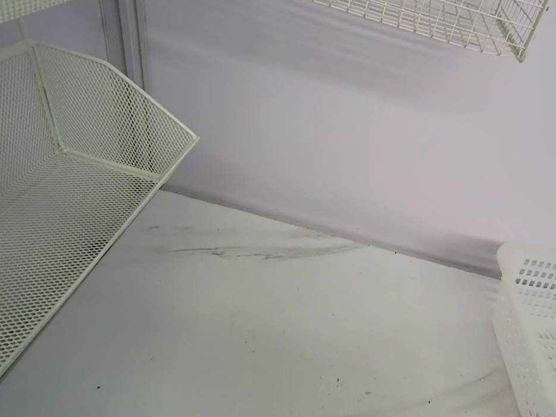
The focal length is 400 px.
<question>Where along the depth axis is the spot at (428, 76), counting from the camera?</question>
<answer>46.7 centimetres</answer>
<question>Where along the depth axis is the spot at (272, 211), counting from the camera?</question>
<answer>63.6 centimetres</answer>
<question>Where along the depth axis is the spot at (522, 191), counting from the camera?</question>
<answer>49.9 centimetres</answer>
<question>Where along the depth axis is the spot at (279, 276), counting from the camera?</question>
<answer>52.6 centimetres</answer>
<question>Where along the depth axis is the spot at (381, 266), counting from the camera?</question>
<answer>55.5 centimetres</answer>
<question>Where along the depth axis is the spot at (182, 68), counting from the camera?</question>
<answer>56.4 centimetres</answer>
